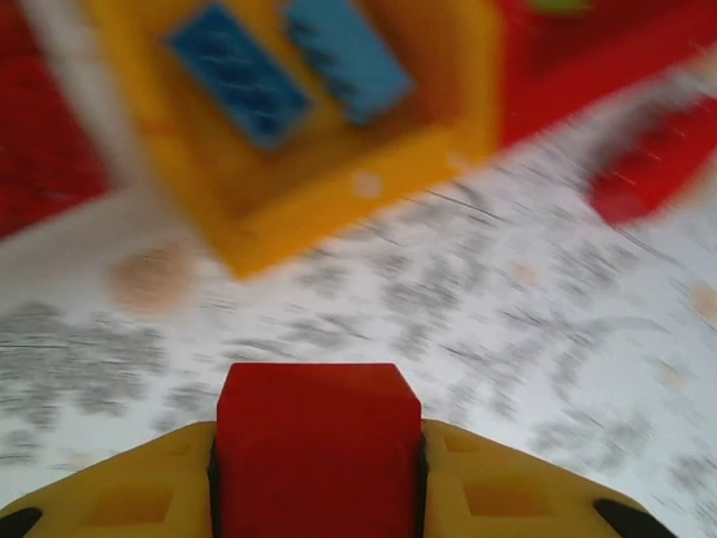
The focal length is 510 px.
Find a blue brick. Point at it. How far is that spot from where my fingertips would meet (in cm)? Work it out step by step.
Where the fingertips would meet: at (315, 448), depth: about 9.4 cm
Blue brick: at (216, 48), depth: about 21.4 cm
Ahead = object depth - fingertip depth = 21.4 - 9.4 = 12.0 cm
Right of the fingertips: about -4.0 cm
Down from the fingertips: about -12.6 cm
Straight-line distance = sqrt(ahead^2 + right^2 + down^2) = sqrt(12.0^2 + (-4.0)^2 + (-12.6)^2) = 17.9 cm
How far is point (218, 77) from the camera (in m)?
0.214
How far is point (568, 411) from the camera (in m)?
0.239
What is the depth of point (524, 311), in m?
0.240
